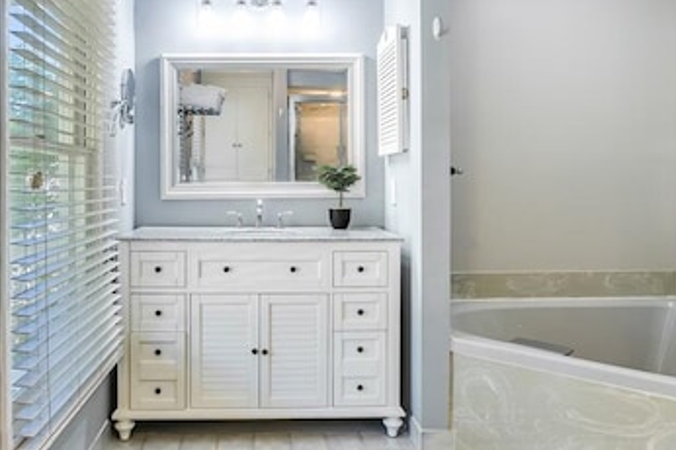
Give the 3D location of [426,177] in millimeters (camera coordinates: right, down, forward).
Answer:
(348, -198, 2522)

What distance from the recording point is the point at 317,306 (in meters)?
2.66

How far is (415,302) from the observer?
104 inches

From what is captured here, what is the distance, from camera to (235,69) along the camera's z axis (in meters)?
3.06

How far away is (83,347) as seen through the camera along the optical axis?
1.97m

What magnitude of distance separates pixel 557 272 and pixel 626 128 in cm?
82

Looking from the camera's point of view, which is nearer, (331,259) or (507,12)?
(331,259)

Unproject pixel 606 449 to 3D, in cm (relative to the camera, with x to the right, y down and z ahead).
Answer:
(90, 76, 226)

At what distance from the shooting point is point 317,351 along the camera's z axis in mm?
2676

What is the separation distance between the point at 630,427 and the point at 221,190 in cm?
198

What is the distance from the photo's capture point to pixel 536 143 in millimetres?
3249

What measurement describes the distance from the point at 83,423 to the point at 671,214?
9.80 feet

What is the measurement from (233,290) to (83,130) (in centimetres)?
95

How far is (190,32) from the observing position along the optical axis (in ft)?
9.93

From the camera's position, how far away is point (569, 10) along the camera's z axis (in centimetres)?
323

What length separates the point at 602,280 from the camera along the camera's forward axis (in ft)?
10.9

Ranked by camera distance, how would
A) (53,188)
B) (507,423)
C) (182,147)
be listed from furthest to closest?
(182,147) > (507,423) > (53,188)

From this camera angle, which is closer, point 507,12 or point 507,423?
point 507,423

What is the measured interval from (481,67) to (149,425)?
2.37 m

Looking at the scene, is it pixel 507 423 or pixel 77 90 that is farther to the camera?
pixel 507 423

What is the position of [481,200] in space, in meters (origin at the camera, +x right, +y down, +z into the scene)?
(0.72, -0.13, 3.23)

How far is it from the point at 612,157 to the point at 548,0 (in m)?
0.87

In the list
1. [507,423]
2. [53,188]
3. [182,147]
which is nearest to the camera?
[53,188]
